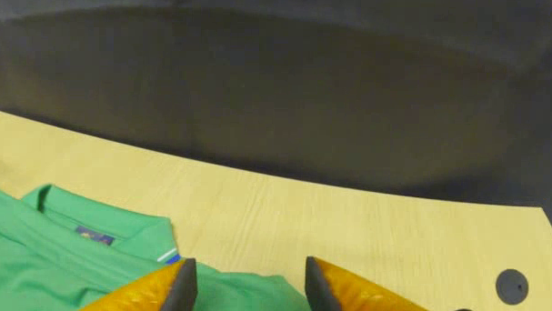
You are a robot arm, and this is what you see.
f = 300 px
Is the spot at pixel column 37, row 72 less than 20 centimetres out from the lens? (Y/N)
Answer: N
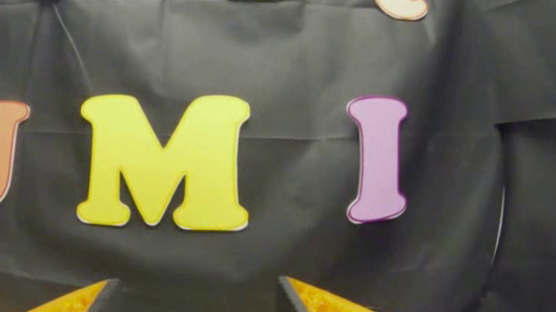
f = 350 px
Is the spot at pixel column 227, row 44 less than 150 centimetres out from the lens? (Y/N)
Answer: Y
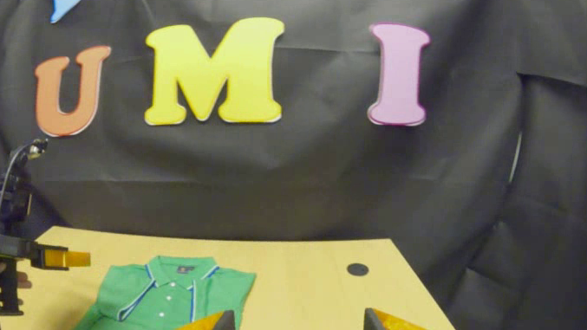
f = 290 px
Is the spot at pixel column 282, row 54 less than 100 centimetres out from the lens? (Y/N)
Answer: Y
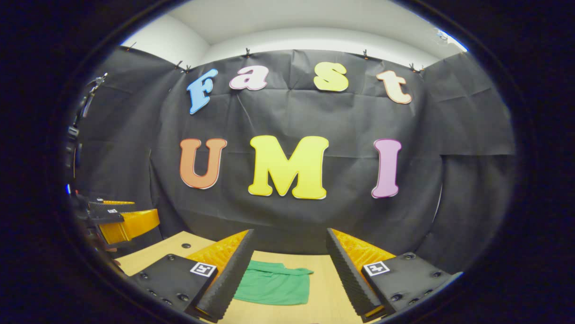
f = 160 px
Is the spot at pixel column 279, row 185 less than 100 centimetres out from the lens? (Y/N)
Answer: Y
